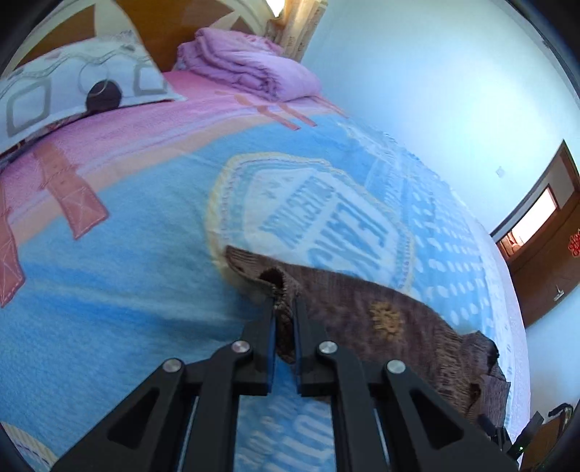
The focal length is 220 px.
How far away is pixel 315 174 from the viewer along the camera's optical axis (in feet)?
1.092

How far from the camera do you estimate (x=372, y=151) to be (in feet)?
1.866

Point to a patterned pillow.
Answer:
(73,87)

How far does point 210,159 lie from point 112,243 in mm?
162

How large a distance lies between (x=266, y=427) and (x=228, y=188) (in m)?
0.228

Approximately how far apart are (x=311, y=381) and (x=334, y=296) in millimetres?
134

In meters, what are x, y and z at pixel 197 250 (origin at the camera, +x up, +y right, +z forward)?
(-0.002, -0.072, 0.176)

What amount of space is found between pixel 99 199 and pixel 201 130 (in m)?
0.195

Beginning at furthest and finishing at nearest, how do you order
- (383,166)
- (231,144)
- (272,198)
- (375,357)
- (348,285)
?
(383,166)
(231,144)
(272,198)
(348,285)
(375,357)

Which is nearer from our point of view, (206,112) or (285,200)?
(285,200)

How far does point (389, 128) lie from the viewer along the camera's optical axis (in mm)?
1440

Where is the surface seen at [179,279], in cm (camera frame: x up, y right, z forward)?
(-2.4, -7.9, 15.5)

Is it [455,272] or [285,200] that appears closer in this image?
[285,200]

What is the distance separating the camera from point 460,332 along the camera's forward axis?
258mm

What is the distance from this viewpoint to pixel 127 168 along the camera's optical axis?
0.191 metres

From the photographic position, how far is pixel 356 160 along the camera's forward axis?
1.484 ft

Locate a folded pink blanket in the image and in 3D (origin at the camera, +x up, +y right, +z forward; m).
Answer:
[250,62], at (0.533, -0.095, 0.471)

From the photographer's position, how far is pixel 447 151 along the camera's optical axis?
1.329 m

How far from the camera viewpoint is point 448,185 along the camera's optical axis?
0.972 m
